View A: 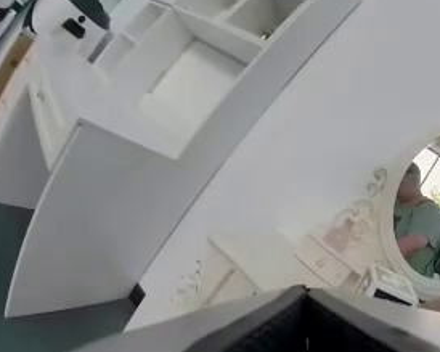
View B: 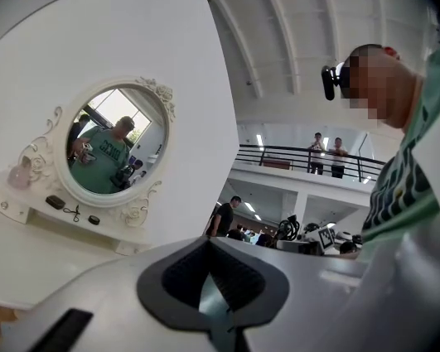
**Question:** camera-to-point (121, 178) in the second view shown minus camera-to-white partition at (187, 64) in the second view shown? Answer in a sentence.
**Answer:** That's about -149 millimeters.

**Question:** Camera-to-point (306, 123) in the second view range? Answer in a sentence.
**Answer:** It's 4018 millimeters away.

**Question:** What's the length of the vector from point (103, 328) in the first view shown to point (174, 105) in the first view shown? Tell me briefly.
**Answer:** About 1089 millimeters.

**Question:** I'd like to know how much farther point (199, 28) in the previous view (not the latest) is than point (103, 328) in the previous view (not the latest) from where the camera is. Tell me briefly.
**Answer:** Approximately 189 millimeters.

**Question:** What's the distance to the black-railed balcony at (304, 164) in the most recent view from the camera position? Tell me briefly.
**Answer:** Somewhere near 3092 millimeters.

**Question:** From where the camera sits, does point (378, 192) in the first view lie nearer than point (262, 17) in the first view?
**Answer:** Yes.

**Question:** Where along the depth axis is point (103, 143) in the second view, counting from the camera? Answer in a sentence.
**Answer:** Its depth is about 427 millimeters.

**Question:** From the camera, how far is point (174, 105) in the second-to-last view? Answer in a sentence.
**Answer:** Its depth is about 1297 millimeters.

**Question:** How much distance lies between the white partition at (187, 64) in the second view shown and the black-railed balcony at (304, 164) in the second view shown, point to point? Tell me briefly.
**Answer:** 3508 millimeters or so.

